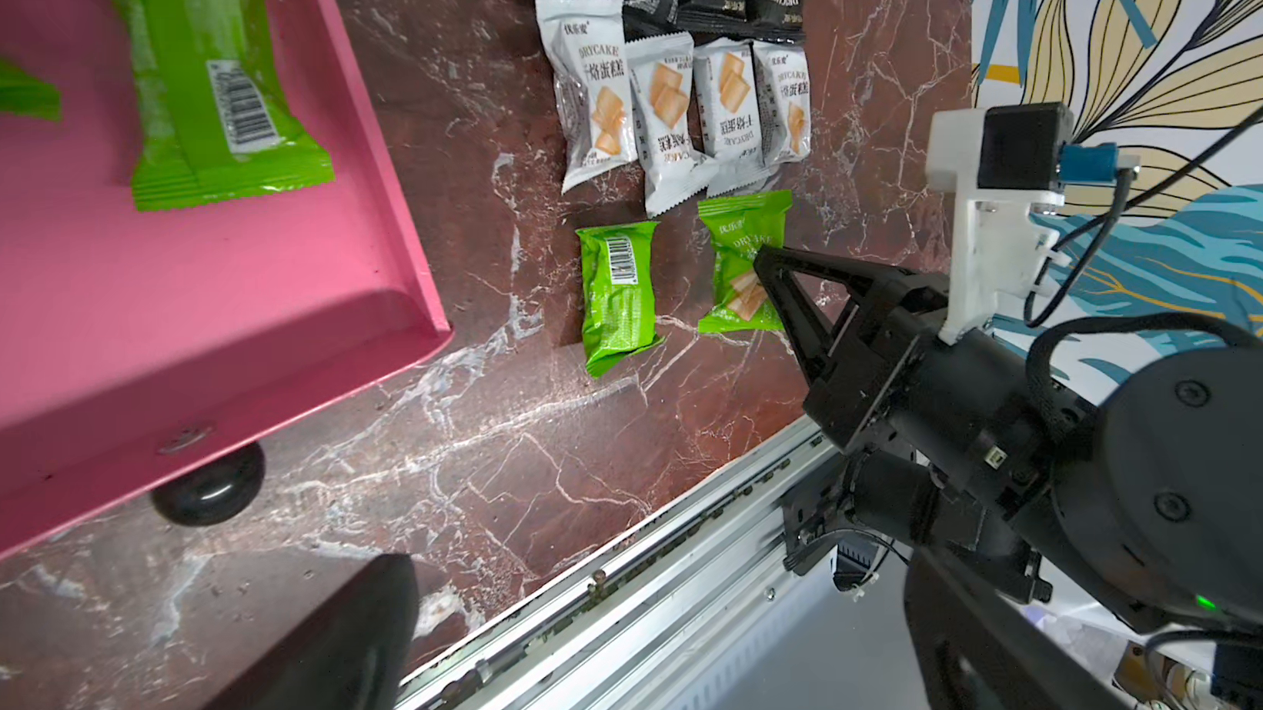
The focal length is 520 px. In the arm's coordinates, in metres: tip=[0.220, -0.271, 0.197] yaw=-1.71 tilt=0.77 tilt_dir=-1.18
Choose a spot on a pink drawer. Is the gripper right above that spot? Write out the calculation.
Pink drawer: at (394, 195)
Spot straight below the gripper: (399, 364)
Gap right in the picture ≈ -0.008 m
Gap up in the picture ≈ 0.070 m
Picture right, in the arm's axes = (cos(yaw), sin(yaw)) = (cos(-1.71), sin(-1.71)) = (-0.139, -0.990)
Picture up, in the arm's axes = (-sin(yaw), cos(yaw)) = (0.990, -0.139)
Move = gap right · picture right + gap up · picture up = -0.008 · (-0.139, -0.990) + 0.070 · (0.990, -0.139) = (0.070, -0.002) m
New position = tip + move = (0.220, -0.271) + (0.070, -0.002) = (0.290, -0.273) m
Length of the move = √(0.070² + (-0.002)²) = 0.070 m
Lined up (within 0.02 m)? 0.070 ≥ 0.02, so no
